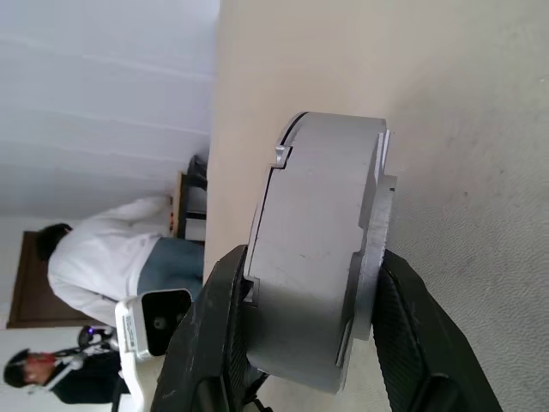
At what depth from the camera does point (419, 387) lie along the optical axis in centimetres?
6.1

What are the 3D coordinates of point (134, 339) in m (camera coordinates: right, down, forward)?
(-0.090, 0.089, 0.223)

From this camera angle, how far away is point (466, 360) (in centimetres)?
6.1

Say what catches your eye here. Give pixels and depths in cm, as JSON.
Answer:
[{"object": "lid", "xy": [375, 222], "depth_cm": 8.0}]

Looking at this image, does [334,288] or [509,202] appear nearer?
[334,288]

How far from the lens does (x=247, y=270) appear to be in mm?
79

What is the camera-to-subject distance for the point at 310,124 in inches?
3.74

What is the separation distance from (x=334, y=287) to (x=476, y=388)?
0.030m

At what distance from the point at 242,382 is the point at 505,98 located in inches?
4.65

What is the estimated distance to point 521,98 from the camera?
0.350ft

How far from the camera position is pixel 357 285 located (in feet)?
0.248

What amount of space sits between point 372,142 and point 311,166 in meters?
0.017

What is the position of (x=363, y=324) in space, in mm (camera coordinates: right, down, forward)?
(22, 28, 79)

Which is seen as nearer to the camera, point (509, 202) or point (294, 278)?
point (294, 278)

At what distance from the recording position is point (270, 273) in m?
0.077

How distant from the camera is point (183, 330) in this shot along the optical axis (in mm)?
67
